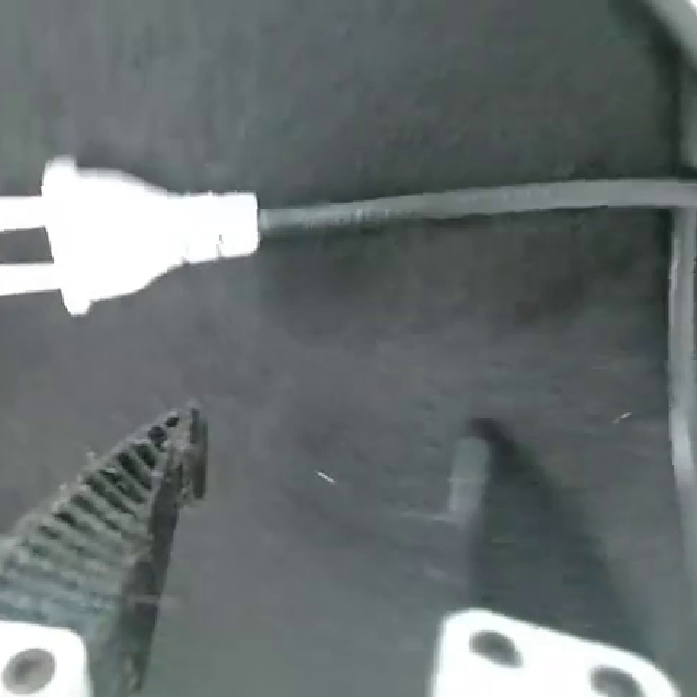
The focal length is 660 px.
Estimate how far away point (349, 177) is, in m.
0.127
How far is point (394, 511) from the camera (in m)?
0.171
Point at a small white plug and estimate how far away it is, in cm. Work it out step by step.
Pixel: (119, 231)
Edge pixels: (98, 170), (139, 290)
Size in the image = √((139 − 98)² + (290 − 170)²) = 127 px
Actual size ≈ 2.6 cm
Depth = focal length × actual size / size in the image = 660 × 2.6 / 127 = 13.5 cm
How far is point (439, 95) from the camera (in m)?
0.118
